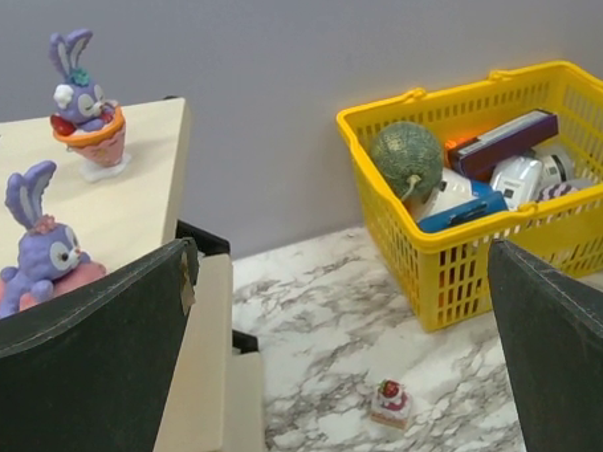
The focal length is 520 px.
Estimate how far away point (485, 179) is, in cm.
89.7
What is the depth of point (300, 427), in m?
0.68
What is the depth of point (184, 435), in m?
0.44
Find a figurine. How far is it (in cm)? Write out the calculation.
Location: (390, 404)
Edges: (374, 399), (410, 408)
Size in pixels = sqrt((410 - 374)^2 + (408 - 399)^2) = 37 px
Real size: about 4.7 cm
Depth = focal length * real size / size in pixels = 520 * 4.7 / 37 = 66.1 cm
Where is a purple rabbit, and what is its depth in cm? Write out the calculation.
Location: (84, 106)
Edges: (65, 37), (90, 129)
Size in pixels = sqrt((90 - 65)^2 + (129 - 37)^2) = 95 px
Real size: about 6.5 cm
Depth = focal length * real size / size in pixels = 520 * 6.5 / 95 = 35.6 cm
